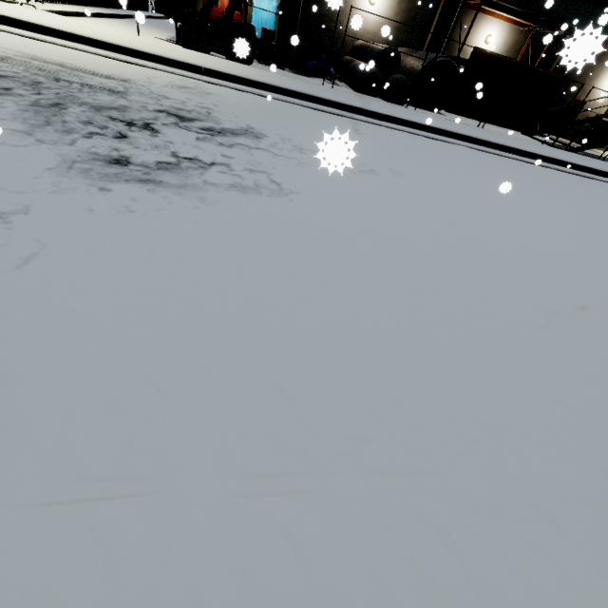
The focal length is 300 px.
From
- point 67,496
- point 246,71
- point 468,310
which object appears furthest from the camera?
point 246,71

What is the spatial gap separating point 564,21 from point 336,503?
24.8 meters

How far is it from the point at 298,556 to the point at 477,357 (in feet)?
5.74

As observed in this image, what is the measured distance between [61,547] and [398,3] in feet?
73.9

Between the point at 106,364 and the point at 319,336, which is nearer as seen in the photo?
the point at 106,364

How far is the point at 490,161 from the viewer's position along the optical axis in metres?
8.38

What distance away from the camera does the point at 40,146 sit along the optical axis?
3.11m

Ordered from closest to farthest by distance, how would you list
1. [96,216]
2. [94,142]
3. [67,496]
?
[67,496], [96,216], [94,142]

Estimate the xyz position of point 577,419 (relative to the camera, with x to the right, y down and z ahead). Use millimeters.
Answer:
(1780, 752, 1981)

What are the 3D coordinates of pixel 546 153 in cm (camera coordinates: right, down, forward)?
(821, -509, 1028)

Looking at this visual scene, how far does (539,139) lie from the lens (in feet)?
49.5

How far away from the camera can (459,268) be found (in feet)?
10.6

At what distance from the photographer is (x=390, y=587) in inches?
44.8

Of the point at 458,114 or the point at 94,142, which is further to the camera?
the point at 458,114

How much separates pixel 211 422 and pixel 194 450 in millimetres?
140

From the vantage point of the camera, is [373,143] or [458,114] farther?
[458,114]

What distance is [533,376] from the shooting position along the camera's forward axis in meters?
2.20

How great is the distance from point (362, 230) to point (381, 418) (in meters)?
2.23

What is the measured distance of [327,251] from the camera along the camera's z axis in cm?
287

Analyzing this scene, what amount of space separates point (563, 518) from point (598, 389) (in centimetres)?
128

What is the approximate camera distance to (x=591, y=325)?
2939 mm

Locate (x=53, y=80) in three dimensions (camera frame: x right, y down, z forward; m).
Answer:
(-4.06, -3.63, 4.93)

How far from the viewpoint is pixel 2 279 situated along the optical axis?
1774 millimetres
